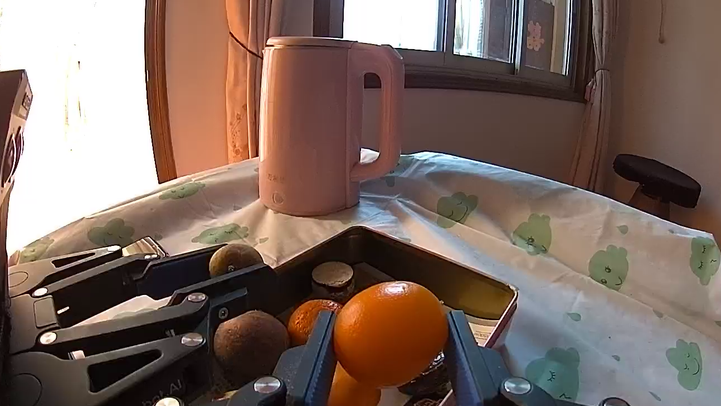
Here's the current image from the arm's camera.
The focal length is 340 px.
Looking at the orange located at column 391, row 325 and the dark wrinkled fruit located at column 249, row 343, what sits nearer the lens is the orange.
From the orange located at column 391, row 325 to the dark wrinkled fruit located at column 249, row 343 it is 4 in.
